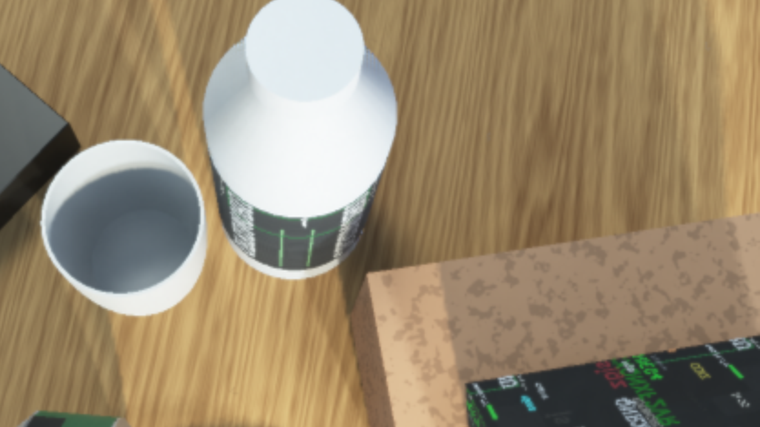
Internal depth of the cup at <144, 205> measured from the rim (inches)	2.4
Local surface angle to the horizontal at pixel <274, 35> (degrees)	0
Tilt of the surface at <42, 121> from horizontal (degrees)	0
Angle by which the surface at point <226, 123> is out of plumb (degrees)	27
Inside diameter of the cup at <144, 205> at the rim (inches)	2.0
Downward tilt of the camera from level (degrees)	74
